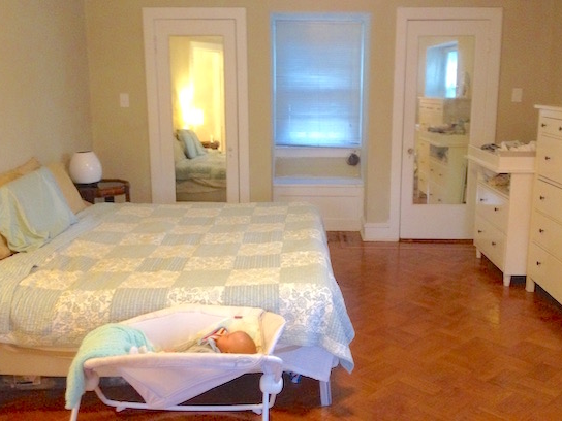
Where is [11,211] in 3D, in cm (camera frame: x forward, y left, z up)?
(300, 139, 0)

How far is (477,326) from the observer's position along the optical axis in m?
3.44

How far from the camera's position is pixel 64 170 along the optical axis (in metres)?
3.98

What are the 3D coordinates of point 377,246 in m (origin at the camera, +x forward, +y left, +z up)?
(5.10, -0.85, -0.32)

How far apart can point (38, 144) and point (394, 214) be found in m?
2.98

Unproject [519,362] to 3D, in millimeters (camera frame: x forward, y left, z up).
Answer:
(2996, -1241, -794)

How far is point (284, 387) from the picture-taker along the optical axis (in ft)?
9.16

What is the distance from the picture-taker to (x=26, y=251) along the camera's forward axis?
298cm

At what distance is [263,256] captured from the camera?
2.91m

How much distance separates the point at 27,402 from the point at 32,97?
214 centimetres

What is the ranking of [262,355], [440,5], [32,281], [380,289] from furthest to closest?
[440,5]
[380,289]
[32,281]
[262,355]

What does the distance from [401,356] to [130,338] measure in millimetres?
1519

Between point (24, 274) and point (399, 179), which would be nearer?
point (24, 274)

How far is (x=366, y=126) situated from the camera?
5.25 metres

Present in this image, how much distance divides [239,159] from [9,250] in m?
2.51

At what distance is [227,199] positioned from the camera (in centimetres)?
523

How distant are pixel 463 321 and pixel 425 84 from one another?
91.6 inches

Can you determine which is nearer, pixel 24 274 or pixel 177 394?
pixel 177 394

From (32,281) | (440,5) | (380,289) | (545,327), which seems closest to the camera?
(32,281)

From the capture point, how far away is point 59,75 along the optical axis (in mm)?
4391

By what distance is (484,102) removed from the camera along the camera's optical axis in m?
4.99

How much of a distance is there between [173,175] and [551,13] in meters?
3.52

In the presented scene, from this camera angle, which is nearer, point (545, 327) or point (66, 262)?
point (66, 262)
